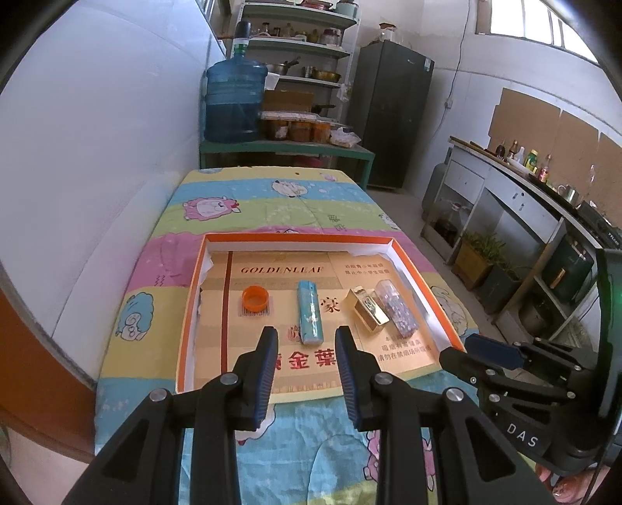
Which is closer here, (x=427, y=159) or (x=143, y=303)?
(x=143, y=303)

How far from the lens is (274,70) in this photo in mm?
1454

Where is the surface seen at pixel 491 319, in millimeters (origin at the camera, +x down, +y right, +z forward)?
(276, 1027, 1028)

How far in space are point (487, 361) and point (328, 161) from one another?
7.251ft

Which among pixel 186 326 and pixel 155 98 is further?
pixel 155 98

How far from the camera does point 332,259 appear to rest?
365mm

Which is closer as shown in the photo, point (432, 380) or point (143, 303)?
point (432, 380)

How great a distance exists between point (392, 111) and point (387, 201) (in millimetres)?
848

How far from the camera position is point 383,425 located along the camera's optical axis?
62mm

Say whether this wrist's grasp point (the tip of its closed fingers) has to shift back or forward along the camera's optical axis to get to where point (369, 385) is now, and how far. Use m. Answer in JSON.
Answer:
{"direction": "back", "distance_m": 0.054}

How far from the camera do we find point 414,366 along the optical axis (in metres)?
0.239

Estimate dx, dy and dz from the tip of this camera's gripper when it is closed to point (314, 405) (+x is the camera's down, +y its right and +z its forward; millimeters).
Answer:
(90, 6, 65)

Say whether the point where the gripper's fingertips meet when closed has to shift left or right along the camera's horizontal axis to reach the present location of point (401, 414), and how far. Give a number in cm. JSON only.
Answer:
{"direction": "right", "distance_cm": 2.9}

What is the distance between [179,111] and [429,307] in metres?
0.736

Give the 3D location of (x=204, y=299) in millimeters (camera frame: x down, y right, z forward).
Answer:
(34, -121, 261)

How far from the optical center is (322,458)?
0.518 feet

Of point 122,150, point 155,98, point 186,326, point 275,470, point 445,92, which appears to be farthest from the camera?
point 445,92

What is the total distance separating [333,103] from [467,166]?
4.474ft

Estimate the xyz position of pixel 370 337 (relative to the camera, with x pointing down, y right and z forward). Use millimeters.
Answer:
(78, 72, 263)

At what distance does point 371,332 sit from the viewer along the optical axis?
0.880 ft

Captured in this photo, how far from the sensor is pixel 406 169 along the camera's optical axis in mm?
2116

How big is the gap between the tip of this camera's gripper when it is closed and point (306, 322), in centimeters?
12.2

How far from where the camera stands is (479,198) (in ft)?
3.425

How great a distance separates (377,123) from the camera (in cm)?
172.8

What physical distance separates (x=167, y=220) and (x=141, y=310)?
22.0 cm

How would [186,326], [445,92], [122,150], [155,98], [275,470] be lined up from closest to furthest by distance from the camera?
[275,470], [186,326], [122,150], [155,98], [445,92]

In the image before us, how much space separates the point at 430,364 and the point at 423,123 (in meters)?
2.474
